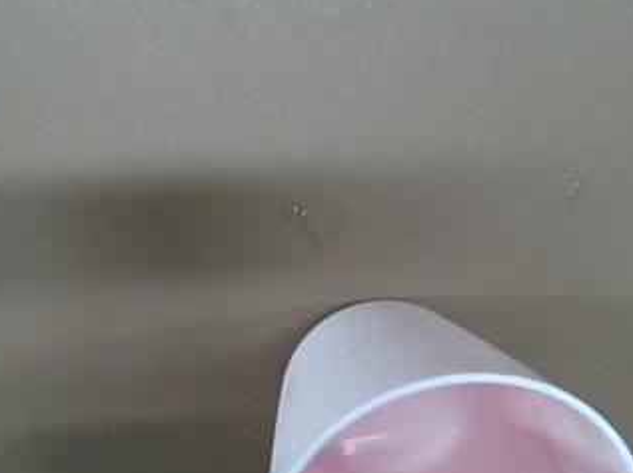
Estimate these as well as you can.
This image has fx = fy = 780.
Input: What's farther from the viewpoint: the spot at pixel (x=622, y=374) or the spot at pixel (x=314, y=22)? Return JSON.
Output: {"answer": "spot at pixel (x=622, y=374)"}
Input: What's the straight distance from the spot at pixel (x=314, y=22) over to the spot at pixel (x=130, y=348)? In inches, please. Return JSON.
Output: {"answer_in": 4.0}
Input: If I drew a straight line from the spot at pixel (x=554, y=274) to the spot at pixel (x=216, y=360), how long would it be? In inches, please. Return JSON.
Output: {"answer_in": 3.9}
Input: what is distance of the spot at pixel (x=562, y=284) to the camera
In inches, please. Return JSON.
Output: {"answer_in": 9.0}
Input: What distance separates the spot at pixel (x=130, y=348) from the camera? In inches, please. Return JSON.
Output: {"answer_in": 8.5}
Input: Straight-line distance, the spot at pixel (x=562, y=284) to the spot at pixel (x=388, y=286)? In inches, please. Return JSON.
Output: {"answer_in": 2.0}
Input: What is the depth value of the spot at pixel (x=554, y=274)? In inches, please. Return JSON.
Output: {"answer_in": 9.0}
